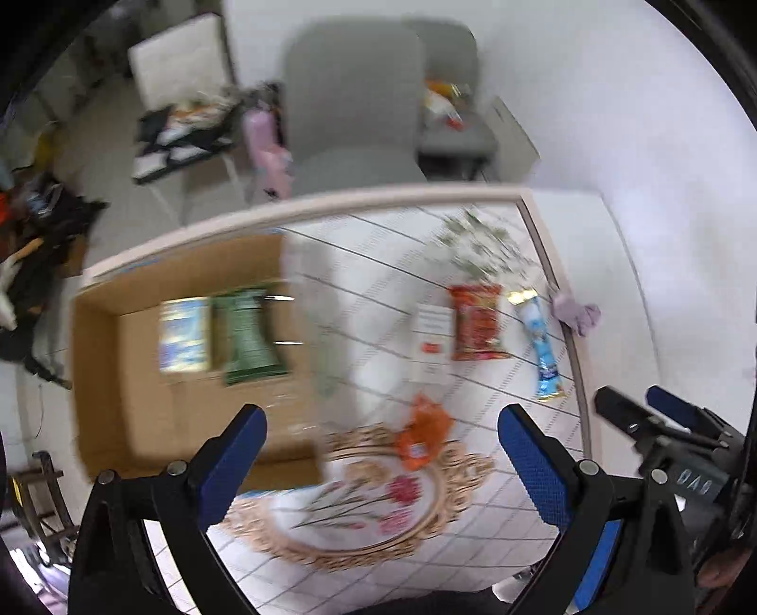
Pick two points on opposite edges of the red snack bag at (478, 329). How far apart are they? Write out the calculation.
True size: about 10.3 cm
Edges: (475, 284), (481, 359)
Apparent size = sqrt((481 - 475)^2 + (359 - 284)^2) = 75 px
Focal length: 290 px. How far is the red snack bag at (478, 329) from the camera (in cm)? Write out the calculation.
Distance from the camera = focal length * true size / apparent size = 290 * 10.3 / 75 = 39.8 cm
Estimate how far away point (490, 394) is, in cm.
37.5
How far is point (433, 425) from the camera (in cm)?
31.2
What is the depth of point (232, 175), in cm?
94.9
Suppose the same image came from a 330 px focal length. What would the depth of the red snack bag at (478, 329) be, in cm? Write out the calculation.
Distance from the camera = focal length * true size / apparent size = 330 * 10.3 / 75 = 45.3 cm
